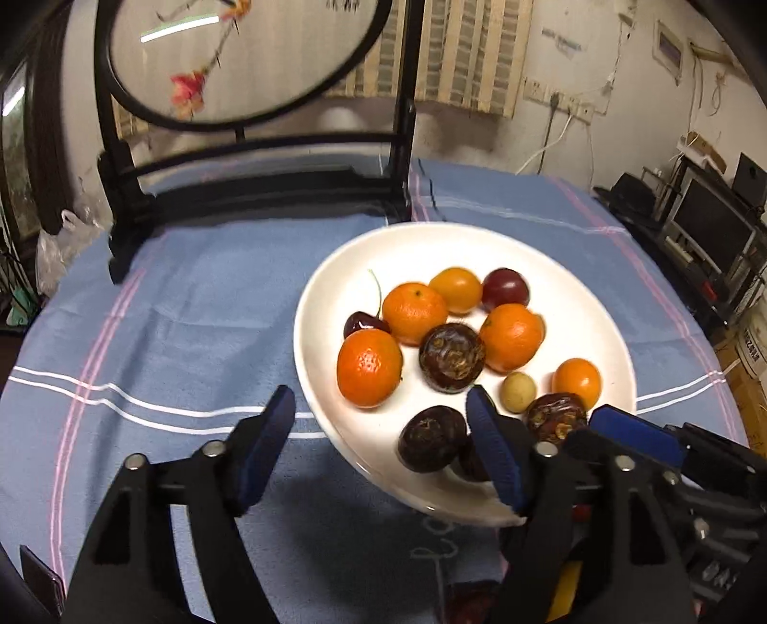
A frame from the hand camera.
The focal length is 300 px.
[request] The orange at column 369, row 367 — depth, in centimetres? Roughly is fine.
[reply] It's roughly 15 cm from the lens.
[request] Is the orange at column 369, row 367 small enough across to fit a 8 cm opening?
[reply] Yes.
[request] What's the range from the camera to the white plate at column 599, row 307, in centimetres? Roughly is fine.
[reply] Depth: 21 cm.
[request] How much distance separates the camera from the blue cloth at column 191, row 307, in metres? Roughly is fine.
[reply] Looks like 0.22 m.
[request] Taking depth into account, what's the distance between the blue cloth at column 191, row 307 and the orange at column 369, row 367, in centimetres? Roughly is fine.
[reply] Looks like 18 cm.
